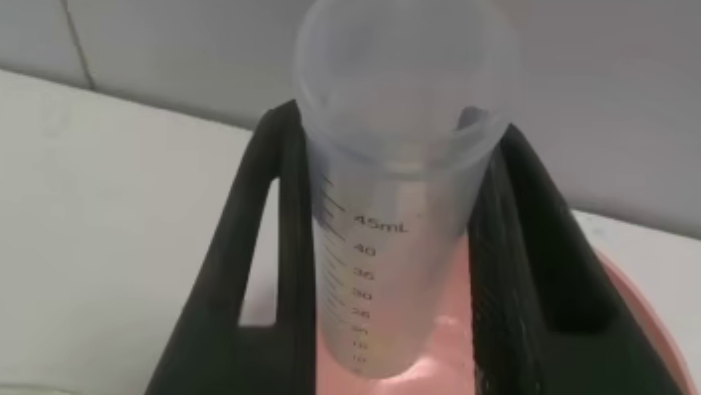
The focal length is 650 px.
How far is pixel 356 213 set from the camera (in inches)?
4.22

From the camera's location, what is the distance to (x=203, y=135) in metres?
0.342

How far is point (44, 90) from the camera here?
13.70 inches

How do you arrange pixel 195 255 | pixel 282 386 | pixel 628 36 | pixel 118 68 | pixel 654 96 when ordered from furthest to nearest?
pixel 118 68 → pixel 195 255 → pixel 654 96 → pixel 628 36 → pixel 282 386

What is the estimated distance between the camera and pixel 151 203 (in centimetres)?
31.8

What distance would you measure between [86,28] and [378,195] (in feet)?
0.872

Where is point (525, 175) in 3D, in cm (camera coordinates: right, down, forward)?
(2.7, -0.4, 10.2)

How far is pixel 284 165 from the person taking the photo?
0.109 metres

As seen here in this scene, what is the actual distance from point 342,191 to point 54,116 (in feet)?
0.941

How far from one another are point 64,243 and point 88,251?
13 millimetres

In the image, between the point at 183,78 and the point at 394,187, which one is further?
the point at 183,78

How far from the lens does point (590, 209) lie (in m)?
0.347

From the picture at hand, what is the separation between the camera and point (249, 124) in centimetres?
35.0

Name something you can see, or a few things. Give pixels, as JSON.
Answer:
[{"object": "emptied clear graduated tube", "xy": [402, 169]}]

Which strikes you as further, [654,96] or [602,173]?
[602,173]

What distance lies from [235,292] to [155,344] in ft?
0.711

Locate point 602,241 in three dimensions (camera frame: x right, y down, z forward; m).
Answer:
(0.129, 0.022, 0.336)

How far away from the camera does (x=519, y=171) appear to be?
0.338 feet
